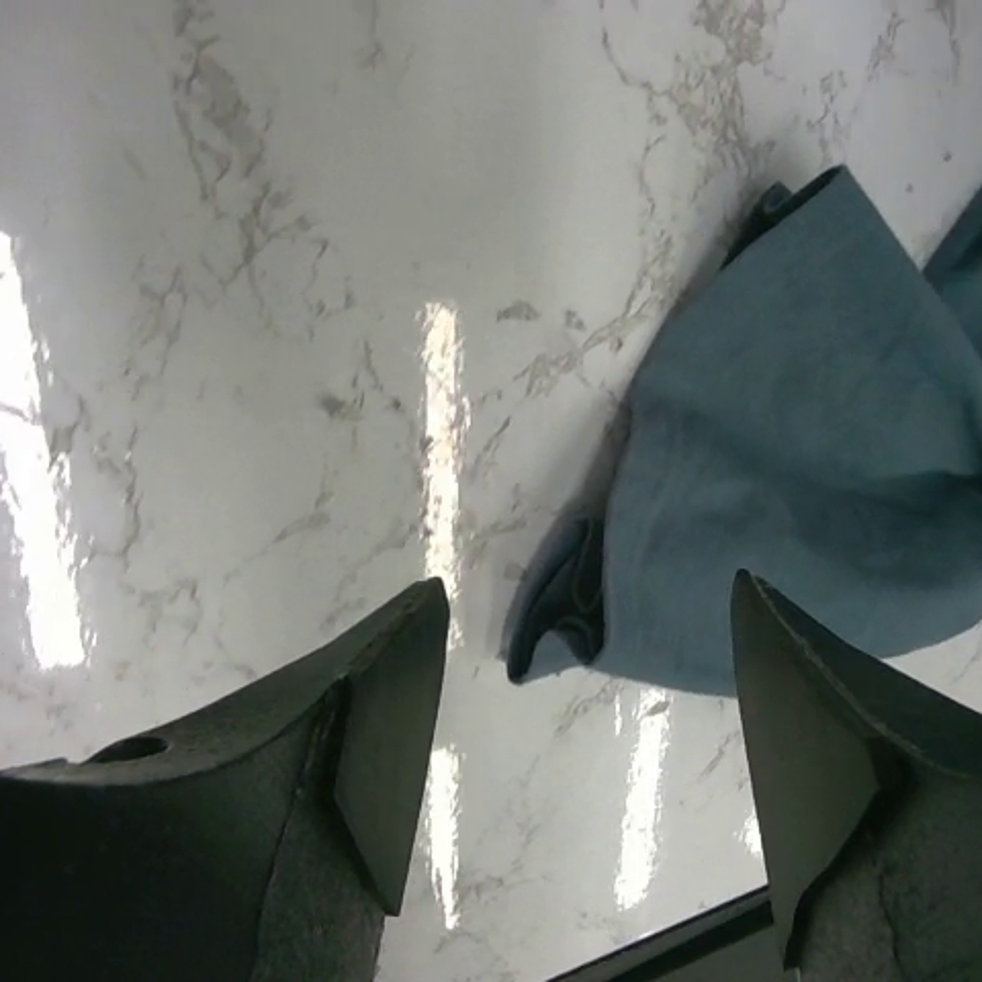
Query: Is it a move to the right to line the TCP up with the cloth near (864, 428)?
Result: Yes
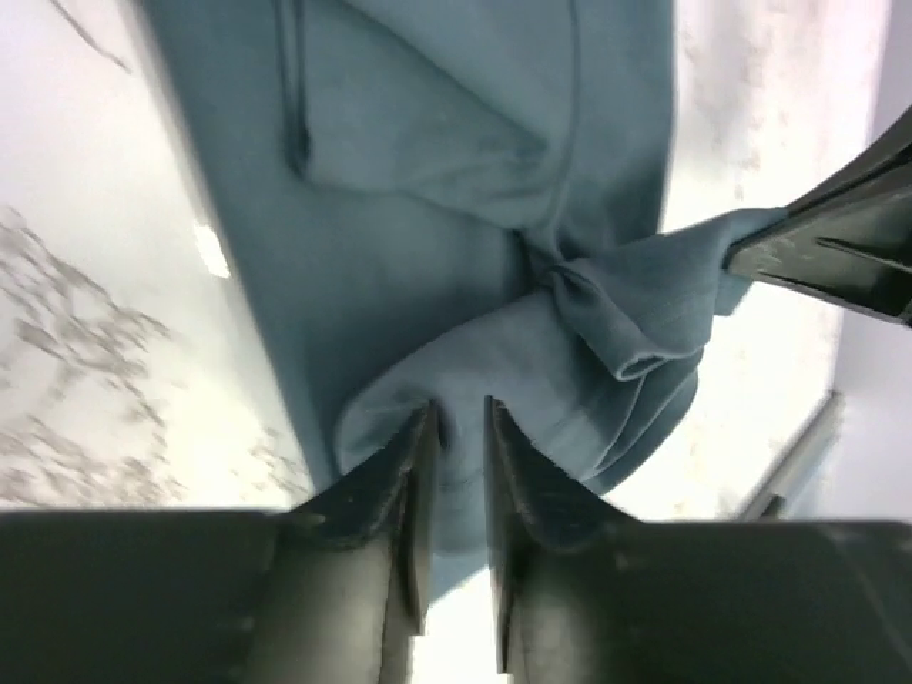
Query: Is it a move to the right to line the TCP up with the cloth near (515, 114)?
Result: Yes
